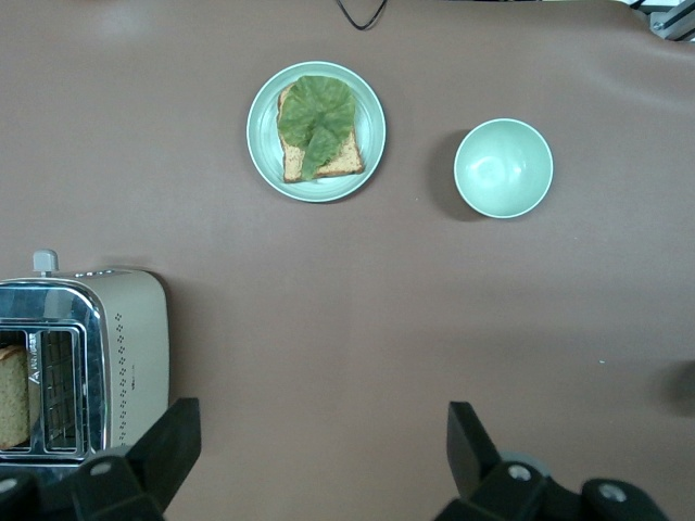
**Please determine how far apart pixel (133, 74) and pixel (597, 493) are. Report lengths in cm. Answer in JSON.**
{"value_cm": 73.3}

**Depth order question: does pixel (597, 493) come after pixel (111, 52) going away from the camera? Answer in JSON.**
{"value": false}

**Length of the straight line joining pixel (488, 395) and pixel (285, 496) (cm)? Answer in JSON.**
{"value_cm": 35.6}

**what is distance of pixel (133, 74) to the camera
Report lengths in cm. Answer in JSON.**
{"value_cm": 62.2}

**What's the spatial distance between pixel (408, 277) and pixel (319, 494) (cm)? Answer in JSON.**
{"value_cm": 37.0}

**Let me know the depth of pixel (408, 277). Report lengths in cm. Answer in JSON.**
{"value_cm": 63.6}

